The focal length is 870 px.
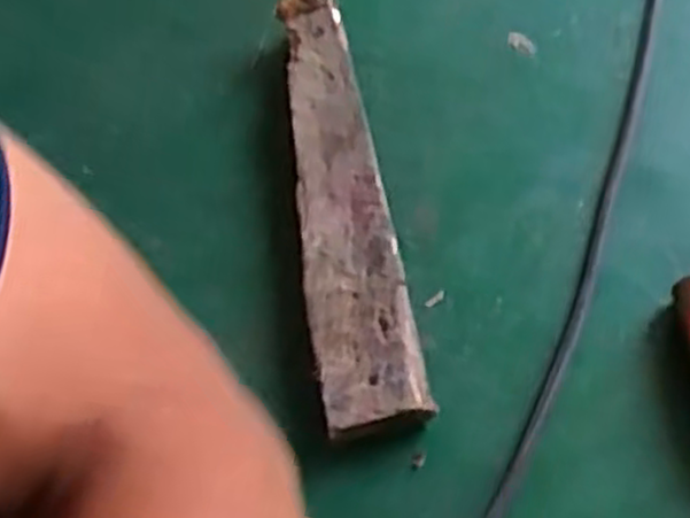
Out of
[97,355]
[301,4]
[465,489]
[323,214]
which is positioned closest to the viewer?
[97,355]

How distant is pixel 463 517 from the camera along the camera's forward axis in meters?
0.574

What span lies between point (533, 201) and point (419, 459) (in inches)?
8.80

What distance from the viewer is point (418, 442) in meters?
0.605

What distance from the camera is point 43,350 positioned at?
0.713 feet

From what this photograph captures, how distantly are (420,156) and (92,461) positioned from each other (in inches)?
21.46

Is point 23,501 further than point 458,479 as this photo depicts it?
No

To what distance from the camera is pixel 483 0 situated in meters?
0.810

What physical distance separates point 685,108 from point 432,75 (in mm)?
224

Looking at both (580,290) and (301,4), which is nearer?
(580,290)

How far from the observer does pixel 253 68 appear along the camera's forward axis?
780 millimetres

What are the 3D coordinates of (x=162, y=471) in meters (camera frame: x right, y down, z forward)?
(-0.044, 0.053, 0.220)

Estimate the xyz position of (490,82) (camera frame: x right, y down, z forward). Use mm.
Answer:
(128, -154, 762)

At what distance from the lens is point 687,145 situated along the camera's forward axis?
2.325ft

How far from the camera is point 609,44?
766 millimetres

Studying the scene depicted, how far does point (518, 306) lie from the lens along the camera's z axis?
0.635 meters

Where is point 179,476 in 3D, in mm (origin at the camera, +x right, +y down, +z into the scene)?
(-40, 54, 220)

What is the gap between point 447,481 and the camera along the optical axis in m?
0.588

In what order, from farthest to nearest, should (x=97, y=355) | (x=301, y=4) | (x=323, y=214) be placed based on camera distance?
1. (x=301, y=4)
2. (x=323, y=214)
3. (x=97, y=355)

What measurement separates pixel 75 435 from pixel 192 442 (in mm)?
28

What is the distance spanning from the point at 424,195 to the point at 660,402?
0.250 meters

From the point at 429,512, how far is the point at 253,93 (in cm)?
39.1

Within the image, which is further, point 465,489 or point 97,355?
point 465,489
